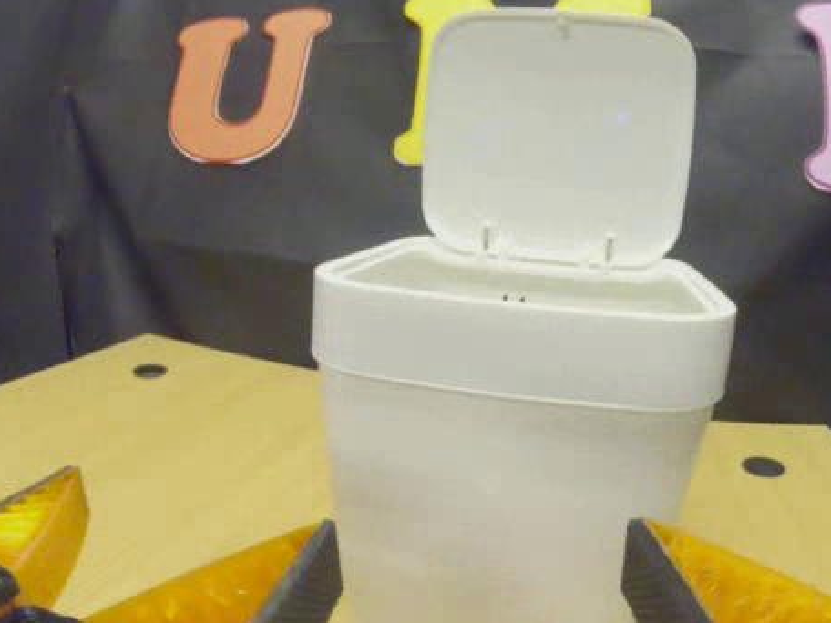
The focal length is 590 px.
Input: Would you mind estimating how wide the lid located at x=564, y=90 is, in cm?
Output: 19.0
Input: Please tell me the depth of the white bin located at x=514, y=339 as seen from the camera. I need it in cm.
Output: 23.7
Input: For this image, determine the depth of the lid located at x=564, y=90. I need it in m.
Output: 0.387
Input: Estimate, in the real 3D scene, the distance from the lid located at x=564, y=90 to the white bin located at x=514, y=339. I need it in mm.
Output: 238
